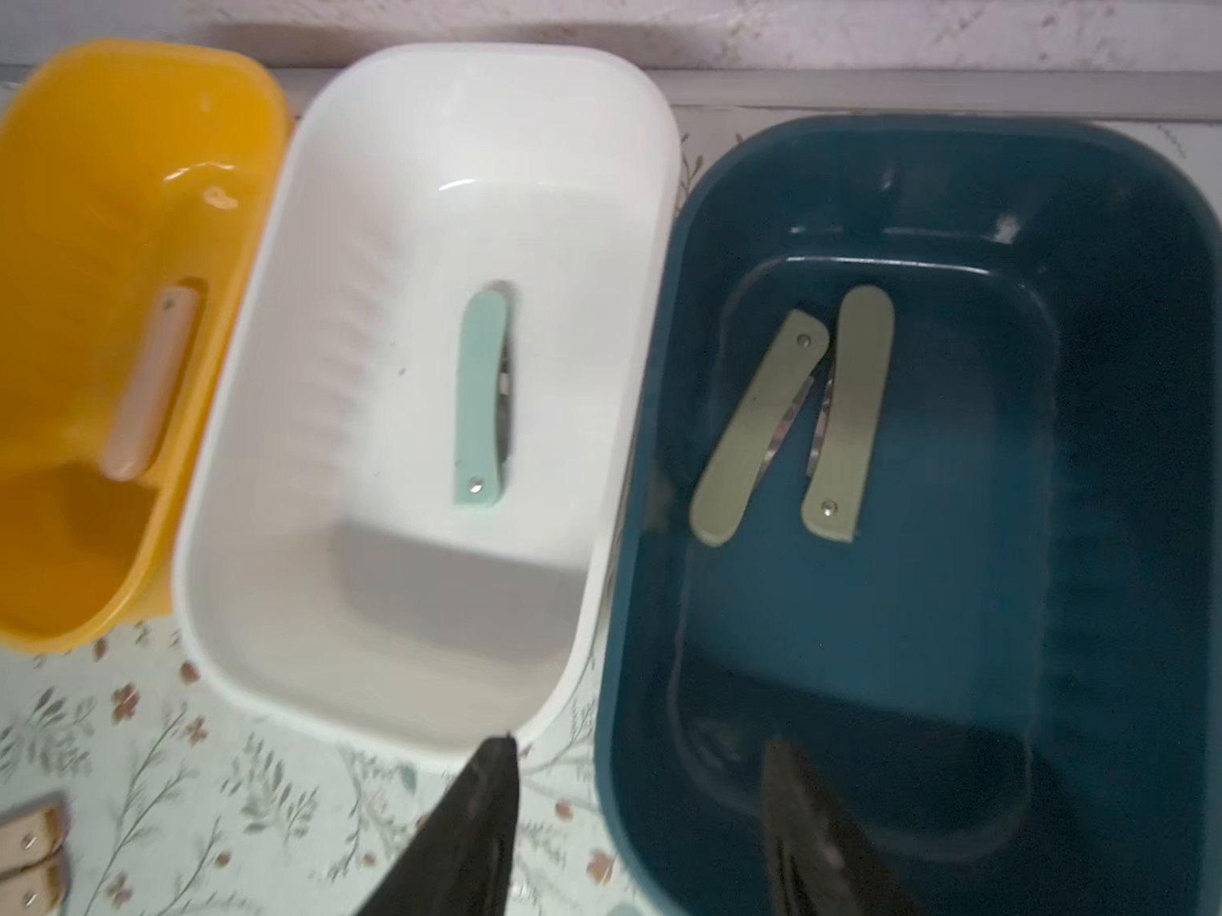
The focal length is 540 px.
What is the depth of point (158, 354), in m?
0.284
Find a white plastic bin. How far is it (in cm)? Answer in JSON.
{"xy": [387, 615], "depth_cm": 25.0}
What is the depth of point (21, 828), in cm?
26.2
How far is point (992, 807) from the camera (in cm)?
19.9
